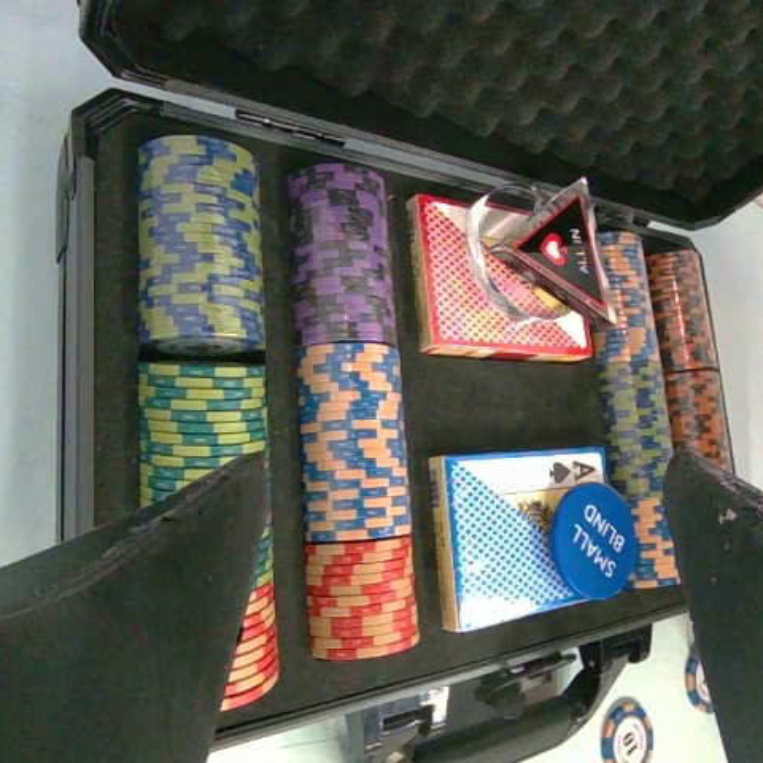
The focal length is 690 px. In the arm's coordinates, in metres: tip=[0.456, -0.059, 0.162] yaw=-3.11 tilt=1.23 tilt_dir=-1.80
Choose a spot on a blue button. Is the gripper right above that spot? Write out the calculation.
Blue button: pixel (593, 544)
Going straight down, the gripper lands at: (284, 505)
Offset right in the picture ≈ 0.129 m
Offset up in the picture ≈ -0.010 m
Picture right, in the arm's axes = (cos(yaw), sin(yaw)) = (cos(-3.11), sin(-3.11)) = (-1.000, -0.032)
Picture up, in the arm's axes = (-sin(yaw), cos(yaw)) = (0.032, -1.000)
Move = offset right × picture right + offset up × picture up = 0.129 × (-1.000, -0.032) + (-0.010) × (0.032, -1.000) = (-0.129, 0.006) m
Goal = tip + move = (0.456, -0.059) + (-0.129, 0.006) = (0.327, -0.053) m
Distance to move = √((-0.129)² + 0.006²) = 0.129 m
Lined up (within 0.02 m)? 0.129 ≥ 0.02, so no
